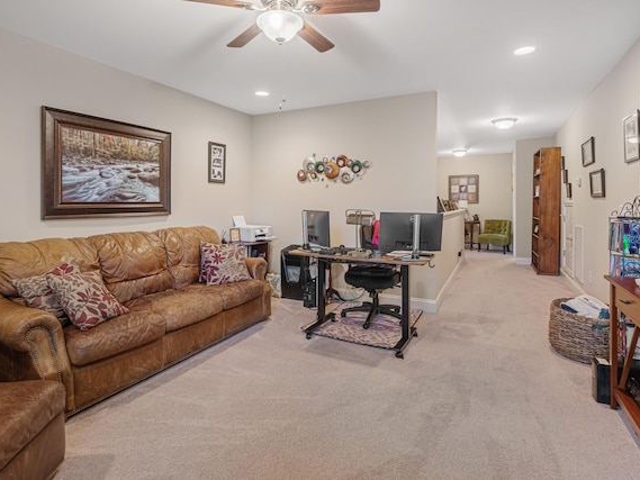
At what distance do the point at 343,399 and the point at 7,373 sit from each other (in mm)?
2066

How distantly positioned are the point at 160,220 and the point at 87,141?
105 centimetres

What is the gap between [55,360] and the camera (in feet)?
7.00

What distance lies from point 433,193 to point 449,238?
134 cm

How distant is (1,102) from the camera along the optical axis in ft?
9.06

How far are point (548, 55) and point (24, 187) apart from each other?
445cm

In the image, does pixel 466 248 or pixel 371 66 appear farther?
pixel 466 248

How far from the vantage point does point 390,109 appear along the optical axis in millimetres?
4395

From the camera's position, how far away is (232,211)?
198 inches

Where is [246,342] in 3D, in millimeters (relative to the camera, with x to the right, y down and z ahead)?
(-657, 919, 3386)

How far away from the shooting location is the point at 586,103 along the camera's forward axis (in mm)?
4562

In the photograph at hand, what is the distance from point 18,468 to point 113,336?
0.94 meters

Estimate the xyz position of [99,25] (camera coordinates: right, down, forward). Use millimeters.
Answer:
(-1577, -1536, 2692)

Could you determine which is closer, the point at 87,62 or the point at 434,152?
the point at 87,62

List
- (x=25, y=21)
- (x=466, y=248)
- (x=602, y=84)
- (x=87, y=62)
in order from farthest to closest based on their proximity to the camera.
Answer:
(x=466, y=248) > (x=602, y=84) > (x=87, y=62) > (x=25, y=21)

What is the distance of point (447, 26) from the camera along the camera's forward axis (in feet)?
8.87

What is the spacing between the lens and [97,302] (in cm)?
250

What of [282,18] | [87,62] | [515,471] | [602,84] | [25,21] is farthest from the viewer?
[602,84]

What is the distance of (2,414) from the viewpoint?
4.90 feet

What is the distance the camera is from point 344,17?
2577mm

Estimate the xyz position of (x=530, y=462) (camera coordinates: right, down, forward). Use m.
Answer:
(1.01, 1.07, 1.81)

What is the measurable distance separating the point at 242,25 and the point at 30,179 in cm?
204

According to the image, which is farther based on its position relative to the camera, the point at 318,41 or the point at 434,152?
the point at 434,152
